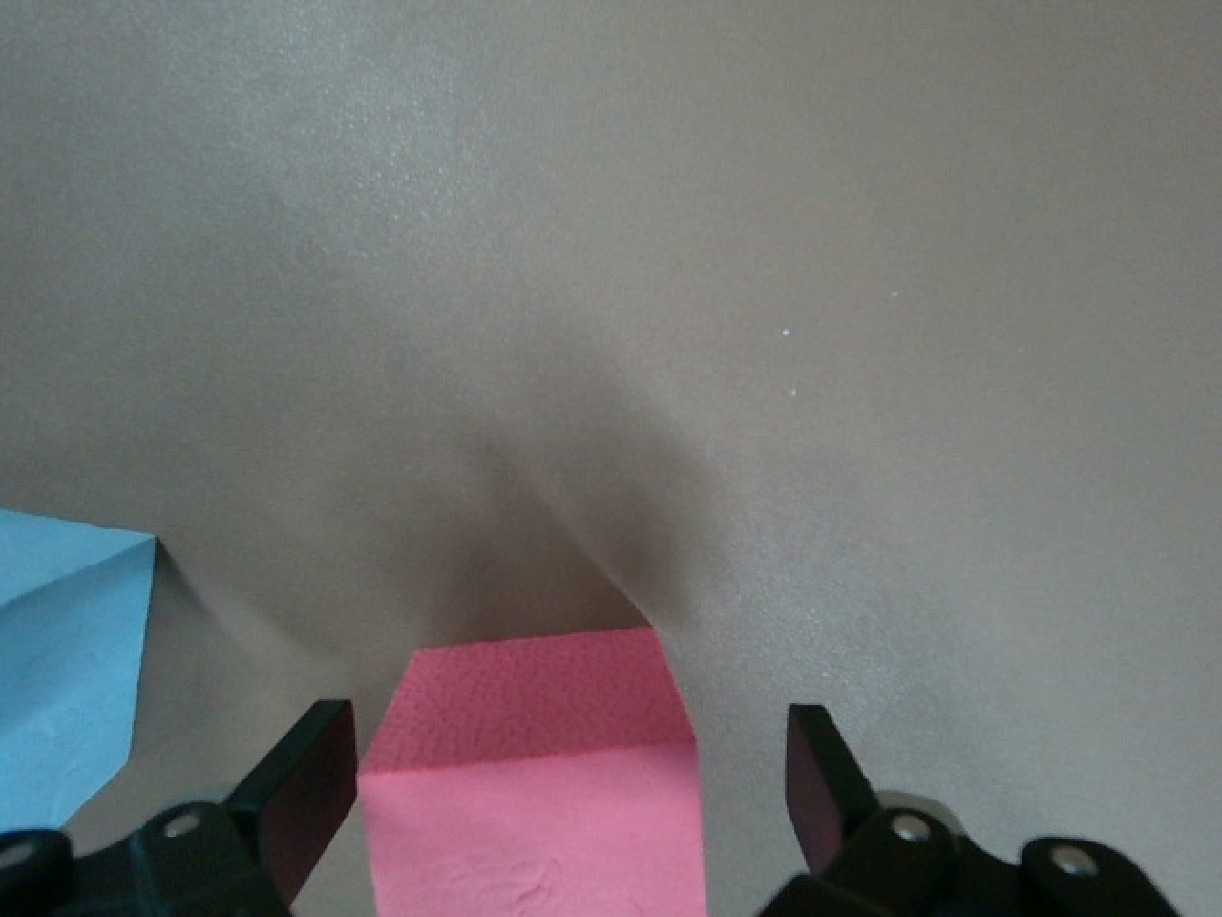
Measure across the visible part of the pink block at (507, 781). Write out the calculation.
Physical span ≈ 5.9 cm
Endpoints: (359, 790), (695, 771)
Span in pixels = √((695 - 359)² + (790 - 771)²) = 337 px
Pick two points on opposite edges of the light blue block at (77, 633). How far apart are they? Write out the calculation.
Physical span ≈ 6.3 cm
Endpoints: (77, 524), (77, 809)
Span in pixels = 809 - 524 = 285 px
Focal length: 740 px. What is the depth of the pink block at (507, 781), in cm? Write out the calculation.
Distance from the camera = focal length × physical span / span in pixels = 740 × 5.9 / 337 = 13.0 cm
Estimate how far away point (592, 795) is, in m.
0.130
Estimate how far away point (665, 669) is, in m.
0.164
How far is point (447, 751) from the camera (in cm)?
13.4
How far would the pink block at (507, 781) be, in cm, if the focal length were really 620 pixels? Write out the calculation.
Distance from the camera = focal length × physical span / span in pixels = 620 × 5.9 / 337 = 10.9 cm
